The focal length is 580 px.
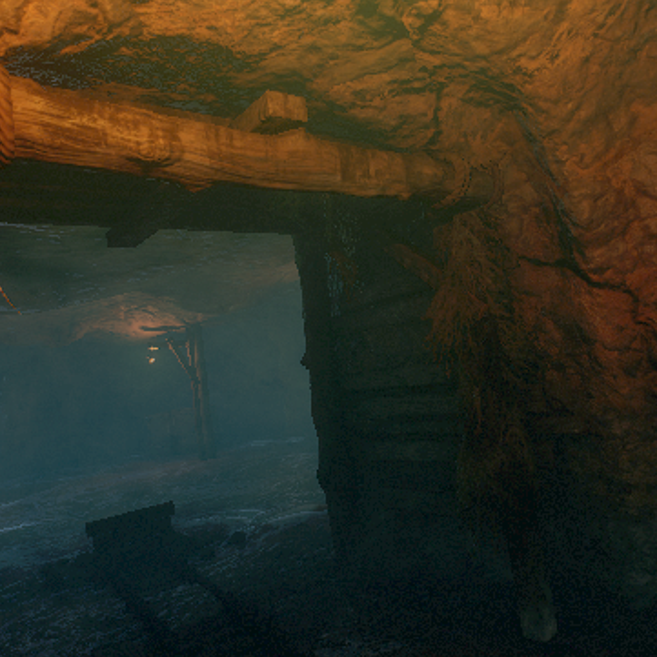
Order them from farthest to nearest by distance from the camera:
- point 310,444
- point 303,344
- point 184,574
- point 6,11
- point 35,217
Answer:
point 303,344 → point 310,444 → point 184,574 → point 35,217 → point 6,11

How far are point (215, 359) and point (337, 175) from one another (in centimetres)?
2482

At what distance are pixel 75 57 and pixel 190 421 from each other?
70.2ft

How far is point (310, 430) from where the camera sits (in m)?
22.9

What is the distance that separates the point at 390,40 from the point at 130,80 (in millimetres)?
1674

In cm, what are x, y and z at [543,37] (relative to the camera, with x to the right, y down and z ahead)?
(140, -189, 355)

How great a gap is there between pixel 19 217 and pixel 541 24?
175 inches

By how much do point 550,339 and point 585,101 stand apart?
203cm

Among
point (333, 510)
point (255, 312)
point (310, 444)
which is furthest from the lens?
point (255, 312)

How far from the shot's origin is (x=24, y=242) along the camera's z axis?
9515 mm

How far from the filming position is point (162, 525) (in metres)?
9.10

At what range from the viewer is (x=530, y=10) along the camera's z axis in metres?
3.41

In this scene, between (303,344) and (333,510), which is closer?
(333,510)

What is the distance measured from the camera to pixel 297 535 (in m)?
8.69

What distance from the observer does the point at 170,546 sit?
370 inches

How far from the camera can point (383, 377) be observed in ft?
21.6

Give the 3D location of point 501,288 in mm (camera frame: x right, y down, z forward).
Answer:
(1526, -355, 4921)

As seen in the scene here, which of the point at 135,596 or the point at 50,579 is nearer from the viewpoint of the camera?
the point at 135,596

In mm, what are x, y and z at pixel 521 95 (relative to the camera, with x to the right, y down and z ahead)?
(1404, -1687, 3999)

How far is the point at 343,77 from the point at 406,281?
2510 millimetres

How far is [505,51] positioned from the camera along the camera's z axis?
3628 millimetres

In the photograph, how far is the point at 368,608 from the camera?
19.8ft

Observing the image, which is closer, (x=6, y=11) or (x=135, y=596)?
(x=6, y=11)
